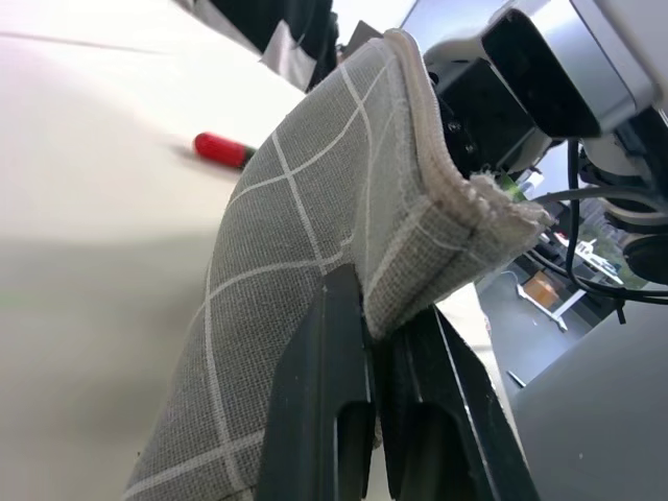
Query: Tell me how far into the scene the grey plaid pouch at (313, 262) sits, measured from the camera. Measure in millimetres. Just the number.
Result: 108
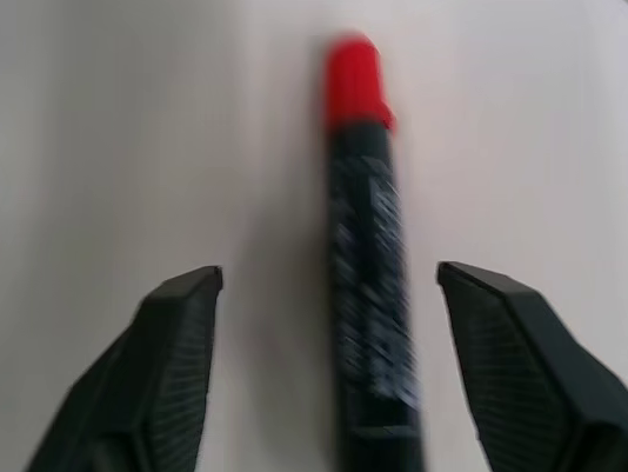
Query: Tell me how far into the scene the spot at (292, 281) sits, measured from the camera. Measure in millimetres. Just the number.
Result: 122
